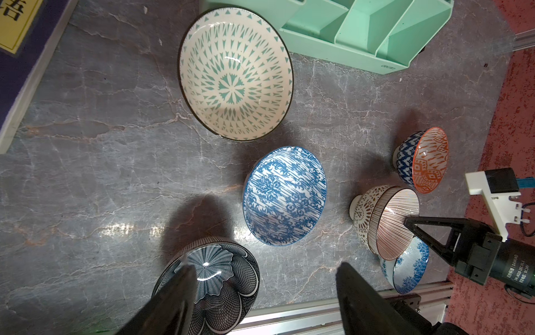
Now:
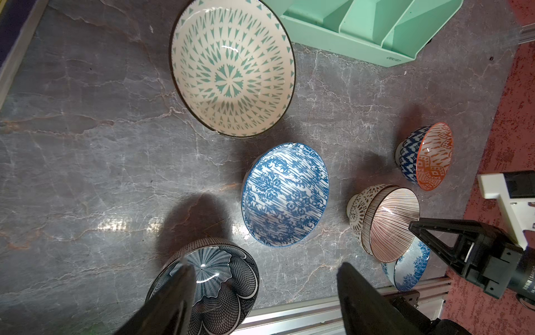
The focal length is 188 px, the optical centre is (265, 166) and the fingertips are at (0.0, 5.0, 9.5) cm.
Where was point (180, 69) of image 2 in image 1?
[187, 79]
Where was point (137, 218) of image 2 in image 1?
[144, 218]
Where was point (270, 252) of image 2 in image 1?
[270, 252]
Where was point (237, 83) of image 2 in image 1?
[239, 90]
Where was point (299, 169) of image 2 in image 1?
[297, 172]
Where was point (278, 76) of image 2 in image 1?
[277, 84]
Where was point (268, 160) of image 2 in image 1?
[268, 163]
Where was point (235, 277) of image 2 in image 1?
[237, 275]
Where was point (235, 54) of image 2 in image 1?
[237, 64]
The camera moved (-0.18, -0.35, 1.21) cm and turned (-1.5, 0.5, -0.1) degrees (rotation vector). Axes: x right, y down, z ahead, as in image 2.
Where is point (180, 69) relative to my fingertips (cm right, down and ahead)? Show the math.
In image 1: (187, 79)
Lens distortion: small
Without the rotation = (187, 79) rotated by (1.5, -0.5, 0.1) degrees = (184, 72)
Disparity in x = 184 − 180 = 4 px, too small to triangulate
Estimated depth ≈ 15.8 cm
Right of the camera ≈ -7.1 cm
Down from the camera ≈ -7.6 cm
Offset = (right, down, depth) − fingertips = (-7.1, -7.6, 15.8) − (0.0, 5.0, 9.5) = (-7.1, -12.6, 6.3) cm
Would closing now pinch that exact spot? no
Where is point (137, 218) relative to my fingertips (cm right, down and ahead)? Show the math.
In image 1: (144, 218)
Lens distortion: small
Without the rotation = (144, 218) rotated by (1.5, -0.5, 0.1) degrees = (142, 213)
Disparity in x = 142 − 137 = 5 px, too small to triangulate
Estimated depth ≈ 20.7 cm
Right of the camera ≈ -14.0 cm
Down from the camera ≈ 5.4 cm
Offset = (right, down, depth) − fingertips = (-14.0, 5.4, 20.7) − (0.0, 5.0, 9.5) = (-14.0, 0.4, 11.2) cm
Would closing now pinch that exact spot? no
